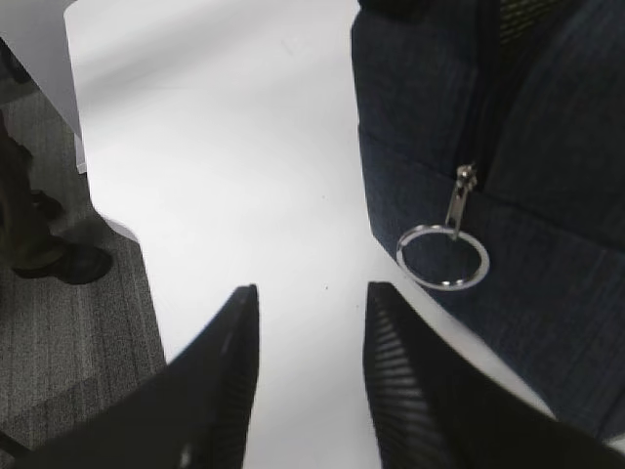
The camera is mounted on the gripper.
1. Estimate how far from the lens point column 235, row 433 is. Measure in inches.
3.6
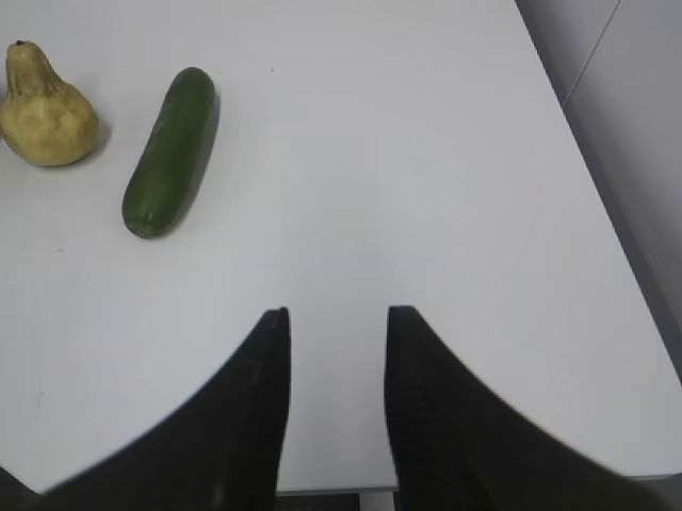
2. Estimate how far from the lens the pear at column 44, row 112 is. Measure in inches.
15.2
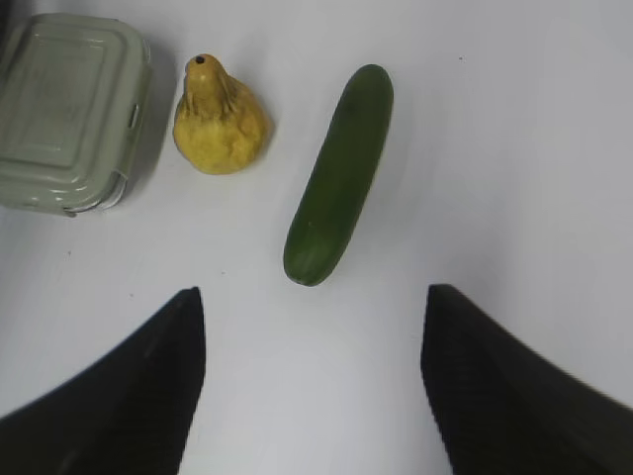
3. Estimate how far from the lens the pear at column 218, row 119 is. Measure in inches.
12.9
